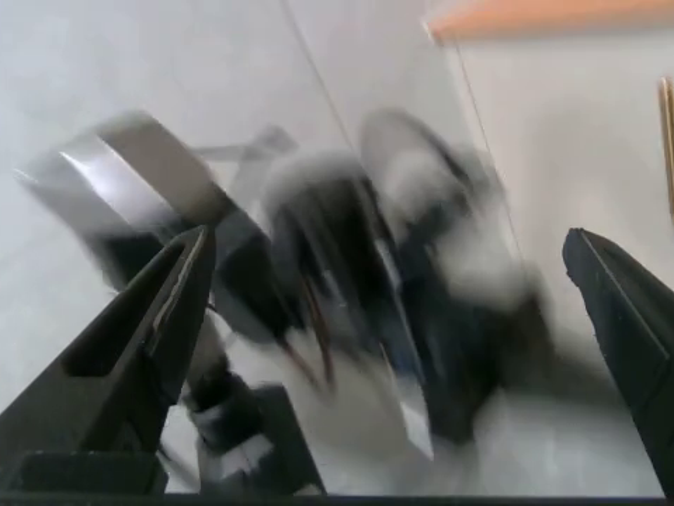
From the viewpoint of this photo, the point at [302, 152] is 716 mm away.
Measured from the camera, the point at [475, 134] is 731 mm away.
The vector from the point at [475, 134] to the point at [402, 464] has a length of 728 mm.
Straight-line distance, the point at [601, 118] to the point at [302, 152]: 413 mm.
Seen from the camera, the point at [427, 122] lies at a depth of 745 mm.
From the lens, the point at [601, 118] is about 483 mm away.
